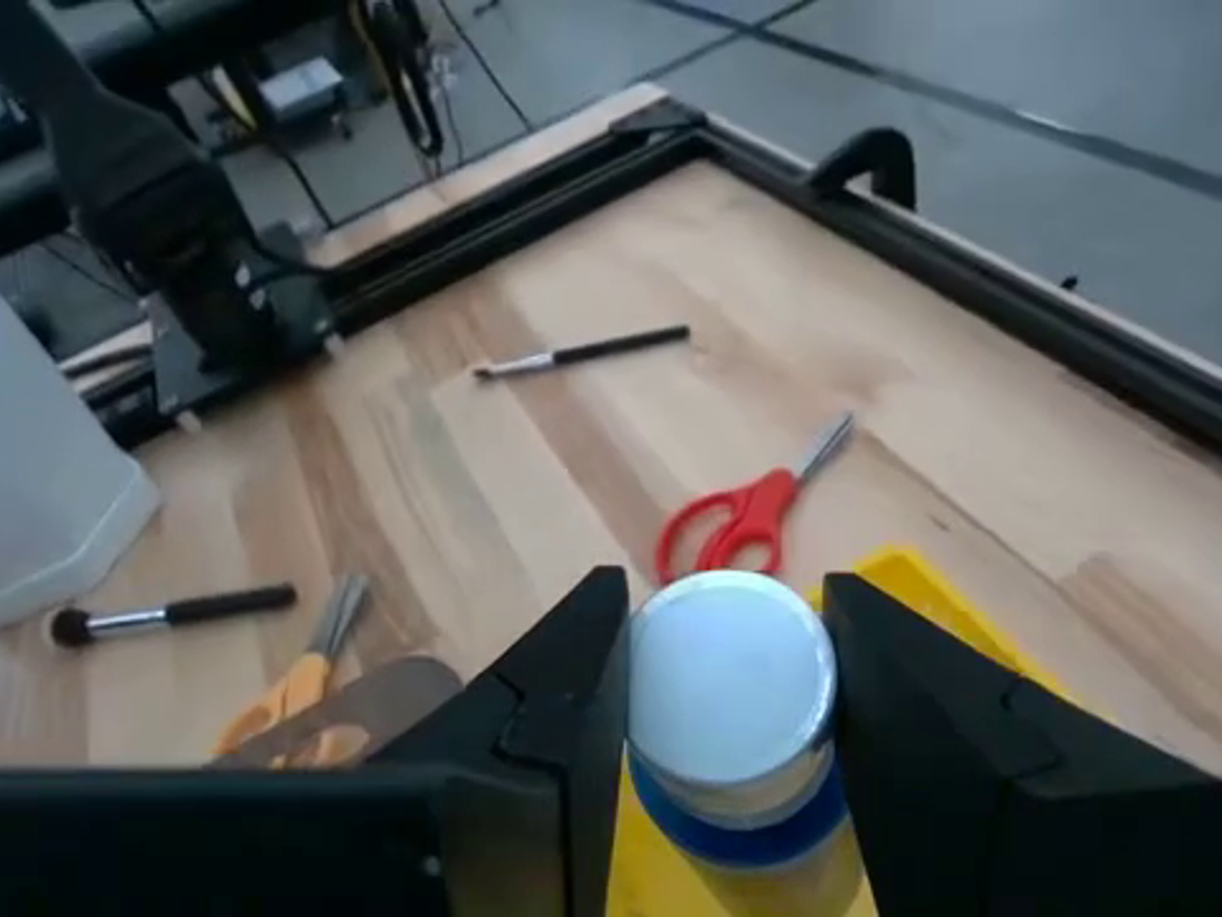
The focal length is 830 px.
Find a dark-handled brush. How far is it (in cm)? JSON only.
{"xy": [80, 627], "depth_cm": 43.2}
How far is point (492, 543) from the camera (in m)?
0.415
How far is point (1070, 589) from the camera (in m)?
0.320
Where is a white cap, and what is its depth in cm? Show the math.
Location: (731, 689)
Edges: (727, 786), (735, 572)
Size in the image = sqrt((735 - 727)^2 + (786 - 572)^2) = 214 px
Actual size ≈ 2.4 cm
Distance = focal length * actual size / size in the image = 830 * 2.4 / 214 = 9.3 cm
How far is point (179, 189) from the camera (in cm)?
48.5
